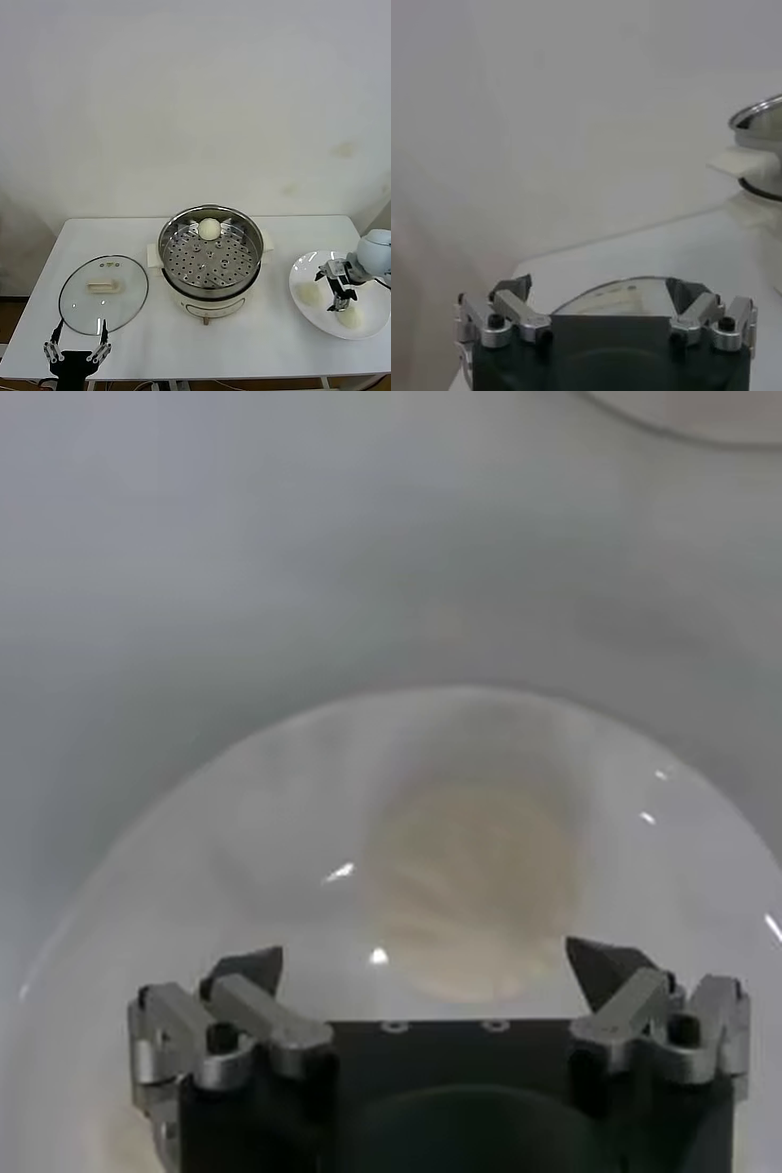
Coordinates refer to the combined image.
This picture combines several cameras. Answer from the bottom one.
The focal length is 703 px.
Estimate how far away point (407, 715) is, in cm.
25.2
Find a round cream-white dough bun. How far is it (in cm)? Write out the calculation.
Position in the image: (476, 889)
Opposite edges: (435, 786), (511, 996)
Apparent size = sqrt((511 - 435)^2 + (996 - 786)^2) = 223 px
True size ≈ 8.8 cm
Distance from the camera = focal length * true size / apparent size = 703 * 8.8 / 223 = 27.7 cm
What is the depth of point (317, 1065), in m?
0.148
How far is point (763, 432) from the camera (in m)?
0.290
